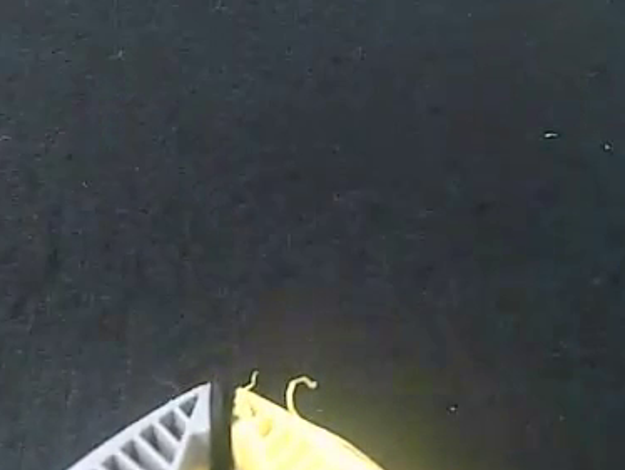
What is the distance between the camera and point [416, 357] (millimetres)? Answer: 231
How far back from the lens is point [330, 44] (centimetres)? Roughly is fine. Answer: 35
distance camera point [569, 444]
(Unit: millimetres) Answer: 203
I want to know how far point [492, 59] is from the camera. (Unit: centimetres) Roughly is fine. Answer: 32
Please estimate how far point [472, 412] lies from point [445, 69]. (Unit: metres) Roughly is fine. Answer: 0.16
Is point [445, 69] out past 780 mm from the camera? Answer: nope
